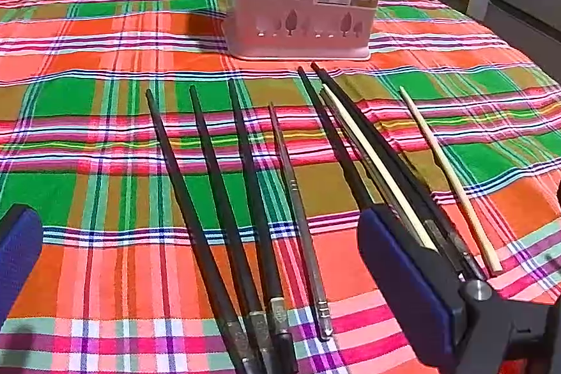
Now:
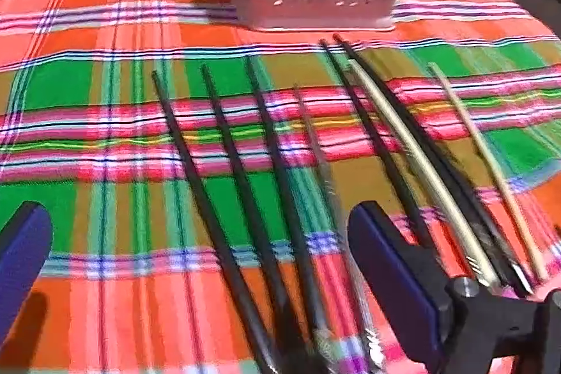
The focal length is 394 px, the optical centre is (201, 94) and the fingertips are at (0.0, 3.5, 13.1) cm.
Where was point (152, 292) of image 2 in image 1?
[132, 260]
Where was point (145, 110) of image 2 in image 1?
[138, 121]
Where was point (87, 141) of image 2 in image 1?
[87, 143]
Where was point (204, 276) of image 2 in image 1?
[178, 250]
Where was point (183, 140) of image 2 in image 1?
[169, 145]
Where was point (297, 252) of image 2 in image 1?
[260, 236]
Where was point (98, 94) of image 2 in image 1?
[99, 107]
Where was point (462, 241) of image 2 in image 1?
[415, 236]
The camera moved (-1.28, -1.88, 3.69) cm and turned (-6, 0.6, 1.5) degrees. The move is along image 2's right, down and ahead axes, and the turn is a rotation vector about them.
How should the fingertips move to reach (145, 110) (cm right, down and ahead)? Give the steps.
In image 1: (138, 121)
Lens distortion: small
With the camera's turn undone = (138, 121) rotated by (6, -0.6, -1.5) degrees = (134, 81)
Shift in y = 81 − 110 = -29 px
Pixels from centre = 81 − 94 = -13 px
Depth = (focal length × move down − pixels from centre × move ahead) / shift = (394 × (-1.88) − (-13) × 3.69) / (-29) = (-740.72 − (-47.97)) / (-29) = -692.75 / (-29) = 23.9 cm
Right of the camera = (x − centre x) × depth / focal length = (145 − 201) × 23.9 / 394 = -3.4 cm
Down from the camera = (y − centre y) × depth / focal length = (110 − 94) × 23.9 / 394 = 1.0 cm
From the fingertips = (right, down, depth) − fingertips = (-3.4, 1.0, 23.9) − (0.0, 3.5, 13.1) = (-3.4, -2.5, 10.8) cm
Between the fingers? no
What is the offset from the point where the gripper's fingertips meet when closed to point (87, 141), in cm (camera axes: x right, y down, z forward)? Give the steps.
In image 1: (87, 143)
Lens distortion: small
With the camera's turn undone = (87, 143) rotated by (6, -0.6, -1.5) degrees = (84, 105)
Shift in y = 105 − 141 = -36 px
Pixels from centre = 105 − 94 = 11 px
Depth = (focal length × move down − pixels from centre × move ahead) / shift = (394 × (-1.88) − 11 × 3.69) / (-36) = (-740.72 − 40.59) / (-36) = -781.31 / (-36) = 21.7 cm
Right of the camera ≈ -6.5 cm
Down from the camera ≈ 2.7 cm
From the fingertips = (right, down, depth) − fingertips = (-6.5, 2.7, 21.7) − (0.0, 3.5, 13.1) = (-6.5, -0.8, 8.6) cm
Between the fingers? no
